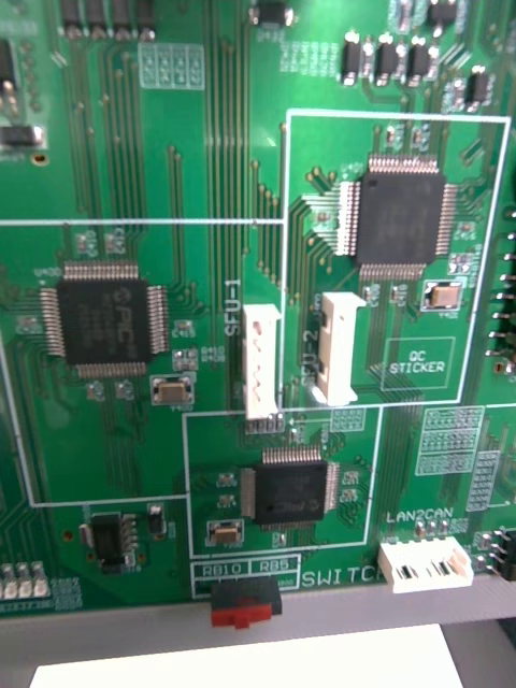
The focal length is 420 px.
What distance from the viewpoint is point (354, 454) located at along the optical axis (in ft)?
0.19

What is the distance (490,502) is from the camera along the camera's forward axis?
6.5cm

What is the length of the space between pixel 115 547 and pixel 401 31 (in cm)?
7.1

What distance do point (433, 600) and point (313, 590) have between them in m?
0.02

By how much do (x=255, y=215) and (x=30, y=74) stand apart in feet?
0.08

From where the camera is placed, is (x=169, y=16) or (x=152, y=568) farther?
(x=152, y=568)

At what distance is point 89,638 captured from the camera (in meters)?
0.07

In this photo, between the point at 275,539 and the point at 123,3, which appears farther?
the point at 275,539

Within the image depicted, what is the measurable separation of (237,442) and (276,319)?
0.02 m

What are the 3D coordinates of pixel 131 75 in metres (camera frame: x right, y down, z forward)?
(-0.012, -0.027, 0.041)

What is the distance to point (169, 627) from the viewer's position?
66 millimetres

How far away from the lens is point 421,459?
0.198 feet

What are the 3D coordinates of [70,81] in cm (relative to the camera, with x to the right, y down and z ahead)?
(-1.8, -2.6, 4.1)

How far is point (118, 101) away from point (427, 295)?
4.1cm

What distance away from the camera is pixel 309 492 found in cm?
5.9

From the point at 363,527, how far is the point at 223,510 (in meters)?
0.02

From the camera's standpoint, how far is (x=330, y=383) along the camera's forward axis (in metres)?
0.05

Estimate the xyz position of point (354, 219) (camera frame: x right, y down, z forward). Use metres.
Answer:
(0.012, -0.014, 0.048)

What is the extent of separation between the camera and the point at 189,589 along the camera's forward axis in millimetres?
64

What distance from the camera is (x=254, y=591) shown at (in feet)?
0.20

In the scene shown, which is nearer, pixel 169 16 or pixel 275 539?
pixel 169 16
